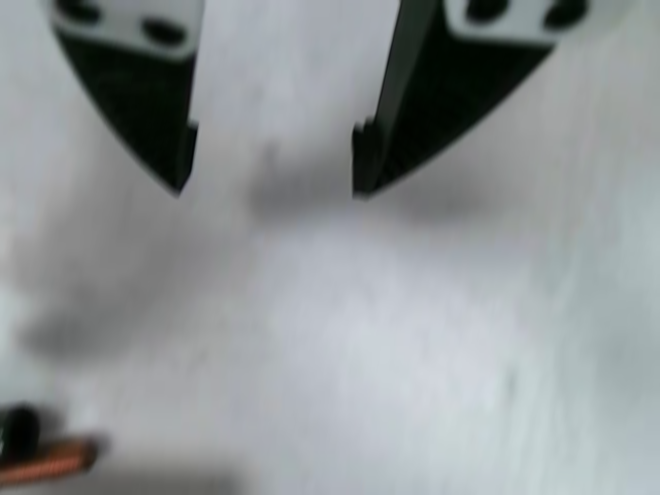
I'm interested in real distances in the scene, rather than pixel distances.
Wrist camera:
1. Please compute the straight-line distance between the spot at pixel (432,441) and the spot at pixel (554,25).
about 0.144m
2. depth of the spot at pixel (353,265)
about 0.157m
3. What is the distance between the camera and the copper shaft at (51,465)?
about 0.155m
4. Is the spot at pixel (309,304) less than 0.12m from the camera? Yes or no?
no
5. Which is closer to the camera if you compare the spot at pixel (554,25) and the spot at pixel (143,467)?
the spot at pixel (554,25)
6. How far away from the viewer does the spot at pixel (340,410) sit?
about 0.167m
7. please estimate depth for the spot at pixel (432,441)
about 0.170m
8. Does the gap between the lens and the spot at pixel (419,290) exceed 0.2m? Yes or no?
no
